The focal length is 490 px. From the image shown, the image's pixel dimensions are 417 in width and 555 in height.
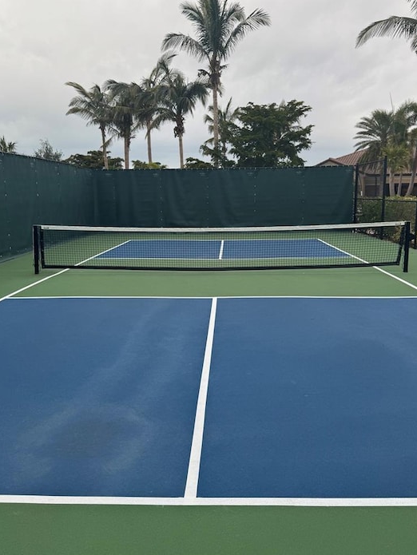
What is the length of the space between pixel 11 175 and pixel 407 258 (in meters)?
9.91

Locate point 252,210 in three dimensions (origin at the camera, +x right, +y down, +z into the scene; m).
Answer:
(1.77, -2.73, 20.04)

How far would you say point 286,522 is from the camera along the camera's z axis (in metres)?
2.85

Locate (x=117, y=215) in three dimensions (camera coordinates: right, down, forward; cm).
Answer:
(-381, -260, 2054)

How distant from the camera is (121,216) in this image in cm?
2054

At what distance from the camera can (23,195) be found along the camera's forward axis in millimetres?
13499

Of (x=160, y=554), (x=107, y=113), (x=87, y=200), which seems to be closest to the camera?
(x=160, y=554)

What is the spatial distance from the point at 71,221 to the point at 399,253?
1111cm

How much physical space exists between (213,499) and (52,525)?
0.96 metres

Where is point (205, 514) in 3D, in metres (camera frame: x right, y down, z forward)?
(-0.02, 1.40, 2.92)

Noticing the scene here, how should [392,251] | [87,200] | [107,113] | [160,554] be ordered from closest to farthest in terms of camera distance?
[160,554], [392,251], [87,200], [107,113]

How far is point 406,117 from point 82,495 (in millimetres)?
44543

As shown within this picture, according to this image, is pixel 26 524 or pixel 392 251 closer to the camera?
pixel 26 524

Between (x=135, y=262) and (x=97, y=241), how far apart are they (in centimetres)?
567

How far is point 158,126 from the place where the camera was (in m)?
36.6

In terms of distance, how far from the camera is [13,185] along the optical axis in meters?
13.0

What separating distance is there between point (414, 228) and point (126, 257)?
9.02 m

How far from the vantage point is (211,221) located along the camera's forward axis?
66.3ft

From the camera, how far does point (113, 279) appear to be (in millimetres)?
9852

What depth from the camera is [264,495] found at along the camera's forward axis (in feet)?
10.2

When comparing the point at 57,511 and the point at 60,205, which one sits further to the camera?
the point at 60,205

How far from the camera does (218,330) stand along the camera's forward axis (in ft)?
21.3

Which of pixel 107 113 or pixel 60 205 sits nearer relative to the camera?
pixel 60 205
